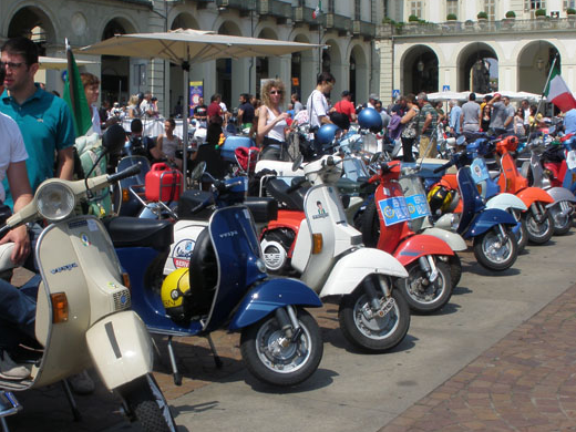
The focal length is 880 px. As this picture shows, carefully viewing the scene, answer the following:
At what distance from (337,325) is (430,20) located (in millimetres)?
60304

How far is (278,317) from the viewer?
15.3 feet

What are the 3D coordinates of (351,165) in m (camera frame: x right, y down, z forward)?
(0.55, -0.43, 7.50)

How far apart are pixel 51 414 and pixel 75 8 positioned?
1261 inches

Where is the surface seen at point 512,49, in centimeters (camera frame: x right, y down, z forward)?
(1468, -1091, 5736)

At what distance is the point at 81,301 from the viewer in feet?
12.4

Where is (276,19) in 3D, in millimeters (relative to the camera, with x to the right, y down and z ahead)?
(-625, -10556, 46949)

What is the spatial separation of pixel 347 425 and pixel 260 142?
6126 mm

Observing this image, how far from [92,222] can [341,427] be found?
1.56 metres

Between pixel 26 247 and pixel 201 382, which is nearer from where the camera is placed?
pixel 26 247

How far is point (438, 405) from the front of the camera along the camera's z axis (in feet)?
15.1

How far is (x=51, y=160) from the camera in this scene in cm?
504

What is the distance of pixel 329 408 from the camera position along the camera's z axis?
4.58 meters

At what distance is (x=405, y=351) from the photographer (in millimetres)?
5660

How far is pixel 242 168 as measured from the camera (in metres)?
9.70

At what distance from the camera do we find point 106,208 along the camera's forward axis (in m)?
6.70

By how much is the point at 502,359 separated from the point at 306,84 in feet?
154

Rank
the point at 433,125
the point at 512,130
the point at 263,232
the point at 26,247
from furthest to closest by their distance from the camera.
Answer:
the point at 433,125
the point at 512,130
the point at 263,232
the point at 26,247

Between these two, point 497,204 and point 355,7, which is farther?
point 355,7

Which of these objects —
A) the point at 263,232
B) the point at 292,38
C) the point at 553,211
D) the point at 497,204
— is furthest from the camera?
the point at 292,38

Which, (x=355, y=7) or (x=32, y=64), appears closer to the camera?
(x=32, y=64)

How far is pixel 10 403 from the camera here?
9.84 ft

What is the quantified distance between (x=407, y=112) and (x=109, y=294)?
47.4 feet
